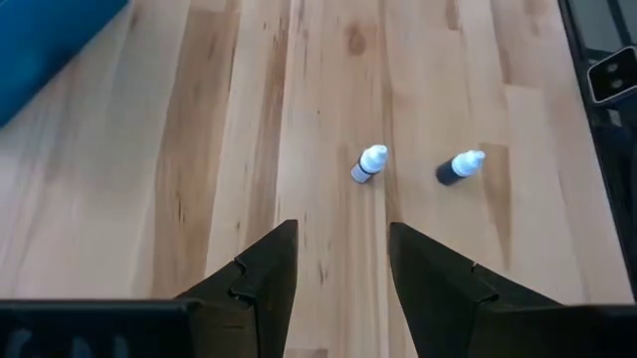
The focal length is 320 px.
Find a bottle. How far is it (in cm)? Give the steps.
Pixel: (372, 159)
Edge pixels: (361, 157), (380, 170)
Size in the image = sqrt((380 - 361)**2 + (170 - 157)**2) = 23 px
Real size ~ 1.8 cm
Distance from the camera = focal length * real size / size in the image = 320 * 1.8 / 23 = 25.0 cm
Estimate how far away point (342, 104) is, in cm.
29.0
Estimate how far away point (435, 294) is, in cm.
7.6
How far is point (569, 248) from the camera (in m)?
0.291
